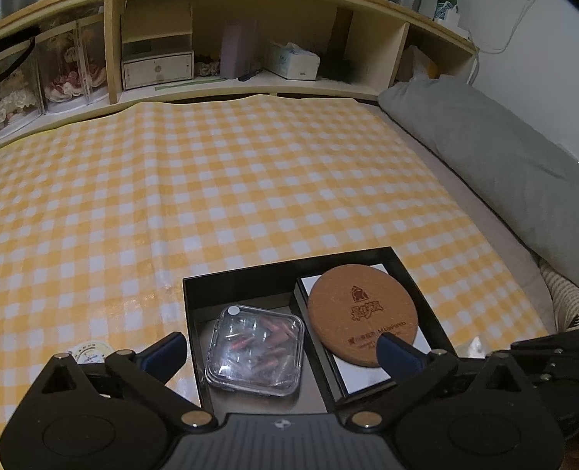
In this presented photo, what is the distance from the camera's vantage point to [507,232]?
470mm

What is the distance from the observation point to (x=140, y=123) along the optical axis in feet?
1.460

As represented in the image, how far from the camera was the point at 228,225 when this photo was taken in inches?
13.56

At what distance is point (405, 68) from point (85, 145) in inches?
37.21

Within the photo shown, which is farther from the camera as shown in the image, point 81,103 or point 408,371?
point 81,103

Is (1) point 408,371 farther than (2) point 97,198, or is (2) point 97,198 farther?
(2) point 97,198

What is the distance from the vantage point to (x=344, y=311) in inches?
8.76

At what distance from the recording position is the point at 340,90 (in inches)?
27.05

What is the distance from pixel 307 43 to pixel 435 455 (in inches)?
39.02

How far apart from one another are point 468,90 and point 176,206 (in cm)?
81.8

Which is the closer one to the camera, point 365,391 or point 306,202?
point 365,391

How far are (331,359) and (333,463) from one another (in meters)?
0.166

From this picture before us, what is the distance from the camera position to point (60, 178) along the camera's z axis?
1.113 ft

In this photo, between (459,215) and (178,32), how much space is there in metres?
0.688

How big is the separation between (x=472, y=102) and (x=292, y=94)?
47.5 cm

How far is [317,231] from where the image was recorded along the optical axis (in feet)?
1.179

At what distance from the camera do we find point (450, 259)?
370 mm

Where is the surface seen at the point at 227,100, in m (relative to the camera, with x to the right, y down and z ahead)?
(-0.139, -0.313, 0.604)

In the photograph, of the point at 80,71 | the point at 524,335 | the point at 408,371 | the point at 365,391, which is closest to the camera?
the point at 408,371

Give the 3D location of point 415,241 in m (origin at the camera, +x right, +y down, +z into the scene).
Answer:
(0.178, 0.006, 0.380)

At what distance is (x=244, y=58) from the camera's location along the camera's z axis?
61.5 cm

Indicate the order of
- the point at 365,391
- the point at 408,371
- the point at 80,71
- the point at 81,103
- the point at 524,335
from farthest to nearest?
the point at 81,103 > the point at 80,71 > the point at 524,335 > the point at 365,391 > the point at 408,371

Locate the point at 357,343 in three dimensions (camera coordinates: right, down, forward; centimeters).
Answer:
(5.2, 8.1, 20.2)
